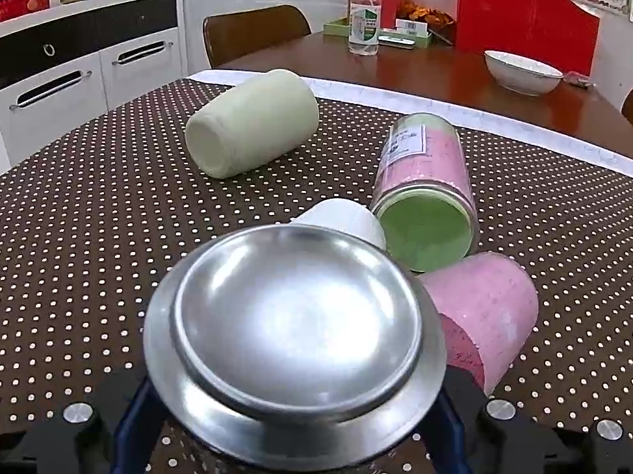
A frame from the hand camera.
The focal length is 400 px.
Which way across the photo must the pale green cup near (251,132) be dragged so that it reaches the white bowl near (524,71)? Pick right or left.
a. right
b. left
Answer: a.
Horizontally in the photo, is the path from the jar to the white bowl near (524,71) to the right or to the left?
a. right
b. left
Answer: a.
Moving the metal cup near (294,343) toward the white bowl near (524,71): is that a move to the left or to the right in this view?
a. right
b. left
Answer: a.
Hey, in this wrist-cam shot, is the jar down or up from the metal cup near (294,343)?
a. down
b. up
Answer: b.
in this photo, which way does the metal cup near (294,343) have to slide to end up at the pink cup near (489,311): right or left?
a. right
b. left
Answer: a.
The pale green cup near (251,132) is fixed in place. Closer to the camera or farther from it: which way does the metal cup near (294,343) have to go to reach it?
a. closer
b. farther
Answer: b.
